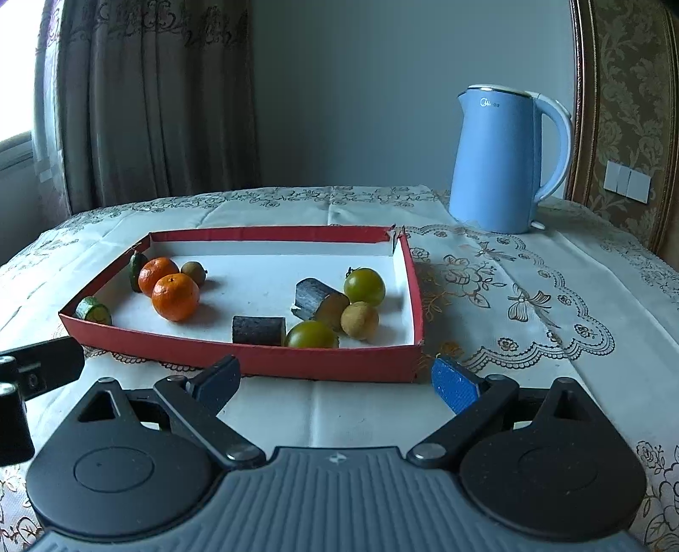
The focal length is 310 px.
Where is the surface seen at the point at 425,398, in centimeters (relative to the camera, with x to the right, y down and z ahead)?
(5.9, 7.7, 19.6)

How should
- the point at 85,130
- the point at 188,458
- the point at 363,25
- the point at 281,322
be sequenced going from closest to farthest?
the point at 188,458, the point at 281,322, the point at 85,130, the point at 363,25

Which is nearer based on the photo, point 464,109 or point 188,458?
point 188,458

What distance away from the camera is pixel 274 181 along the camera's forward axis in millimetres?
1339

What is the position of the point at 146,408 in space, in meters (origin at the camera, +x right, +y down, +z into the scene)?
(-0.056, 0.037, 0.077)

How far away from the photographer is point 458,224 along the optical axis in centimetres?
46.8

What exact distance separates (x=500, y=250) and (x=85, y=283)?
56.3 cm

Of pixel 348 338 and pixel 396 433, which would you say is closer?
pixel 396 433

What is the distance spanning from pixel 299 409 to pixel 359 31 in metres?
1.29

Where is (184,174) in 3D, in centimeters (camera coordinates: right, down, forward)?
(-52.5, -37.6, 96.9)

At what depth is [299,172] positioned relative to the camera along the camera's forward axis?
1.28 meters

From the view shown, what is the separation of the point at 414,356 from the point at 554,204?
68.4cm

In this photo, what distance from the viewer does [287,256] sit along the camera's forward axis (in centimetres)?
36.2

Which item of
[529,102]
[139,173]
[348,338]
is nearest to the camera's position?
[348,338]

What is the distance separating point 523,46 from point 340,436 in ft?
4.13

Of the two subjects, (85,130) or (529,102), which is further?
(85,130)

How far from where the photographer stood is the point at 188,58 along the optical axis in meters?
0.86

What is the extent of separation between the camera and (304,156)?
1.24 metres

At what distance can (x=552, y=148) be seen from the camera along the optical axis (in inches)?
32.20

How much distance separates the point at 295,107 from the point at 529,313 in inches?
47.45

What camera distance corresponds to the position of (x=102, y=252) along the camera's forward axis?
1.326 feet

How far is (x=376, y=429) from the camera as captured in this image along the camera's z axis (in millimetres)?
177

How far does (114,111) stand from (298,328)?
91.5cm
